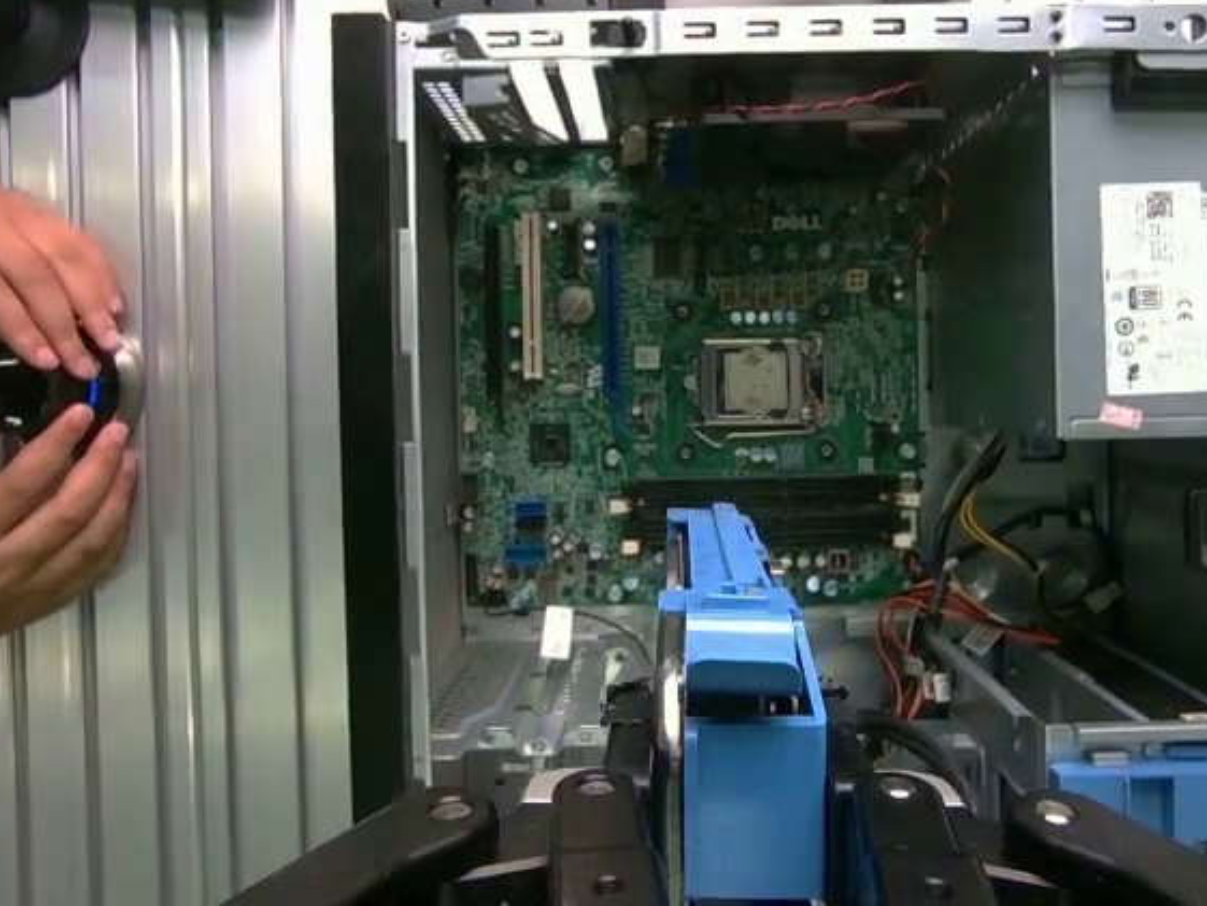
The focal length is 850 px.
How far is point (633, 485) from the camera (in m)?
0.453
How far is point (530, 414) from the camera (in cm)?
45.5
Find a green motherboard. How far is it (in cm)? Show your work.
Location: (678, 347)
Endpoints: (462, 377), (920, 373)
Apparent size = sqrt((920 - 462)^2 + (377 - 373)^2) = 458 px
Actual size ≈ 24.5 cm
Distance = focal length * actual size / apparent size = 850 * 24.5 / 458 = 45.5 cm
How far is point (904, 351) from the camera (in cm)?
45.6
